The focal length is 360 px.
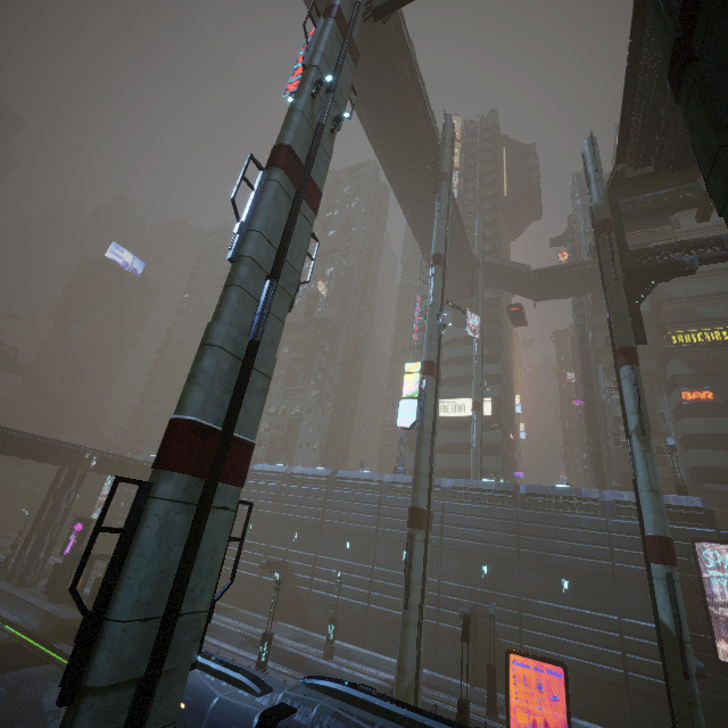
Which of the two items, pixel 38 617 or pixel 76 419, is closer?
pixel 38 617

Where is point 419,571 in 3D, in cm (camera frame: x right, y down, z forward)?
(286, 1076, 1886)

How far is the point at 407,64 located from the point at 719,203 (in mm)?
30196

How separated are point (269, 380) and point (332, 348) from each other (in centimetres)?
5519

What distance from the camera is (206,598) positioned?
25.4 ft

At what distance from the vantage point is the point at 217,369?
843 cm

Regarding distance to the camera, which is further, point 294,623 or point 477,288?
point 477,288

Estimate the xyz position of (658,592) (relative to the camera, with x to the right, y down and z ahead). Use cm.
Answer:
(1184, 918, 1466)

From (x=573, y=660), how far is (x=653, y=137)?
31605 mm

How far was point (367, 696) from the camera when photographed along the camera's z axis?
858cm

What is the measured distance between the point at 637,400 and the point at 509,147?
68666 mm

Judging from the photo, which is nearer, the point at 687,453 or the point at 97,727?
the point at 97,727

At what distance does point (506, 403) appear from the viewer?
50031 millimetres

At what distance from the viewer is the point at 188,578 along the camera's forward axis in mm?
7270

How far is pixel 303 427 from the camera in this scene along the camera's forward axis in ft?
198

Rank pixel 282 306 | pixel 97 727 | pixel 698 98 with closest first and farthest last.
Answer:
pixel 97 727, pixel 698 98, pixel 282 306

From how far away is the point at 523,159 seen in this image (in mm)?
66062

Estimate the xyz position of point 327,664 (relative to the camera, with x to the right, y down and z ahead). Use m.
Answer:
(-2.54, 20.66, 25.00)

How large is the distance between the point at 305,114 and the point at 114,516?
5749 cm

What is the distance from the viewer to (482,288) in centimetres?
4384

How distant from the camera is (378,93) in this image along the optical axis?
3002 centimetres

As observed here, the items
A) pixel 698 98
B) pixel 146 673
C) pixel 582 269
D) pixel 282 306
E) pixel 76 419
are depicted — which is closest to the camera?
pixel 146 673

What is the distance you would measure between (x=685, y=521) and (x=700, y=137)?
1093 inches
